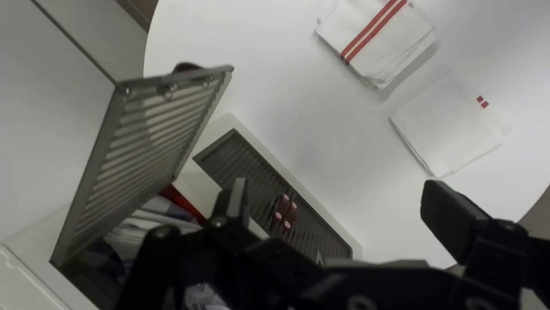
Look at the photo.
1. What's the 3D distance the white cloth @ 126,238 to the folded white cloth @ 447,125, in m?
0.613
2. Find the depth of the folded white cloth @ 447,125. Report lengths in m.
0.637
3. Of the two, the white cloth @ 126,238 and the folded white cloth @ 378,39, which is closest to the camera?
white cloth
